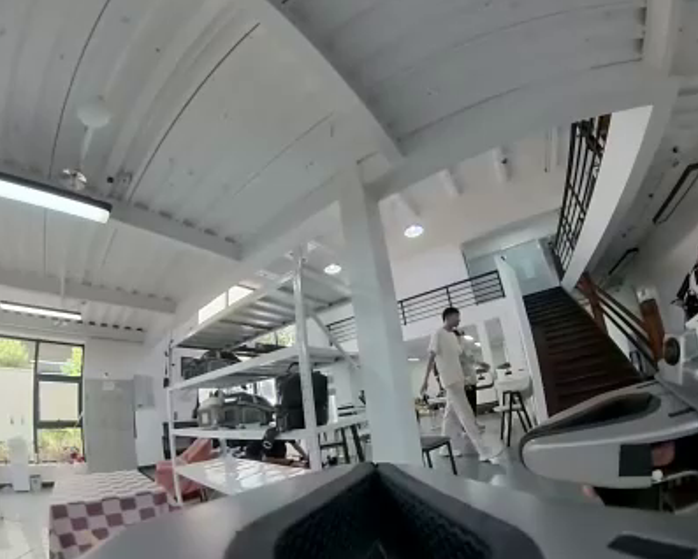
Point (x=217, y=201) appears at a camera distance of two hundred thirty-one centimetres.
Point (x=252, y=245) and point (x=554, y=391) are three hundred seventy-seven centimetres apart.
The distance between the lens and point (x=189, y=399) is four hundred ninety centimetres.
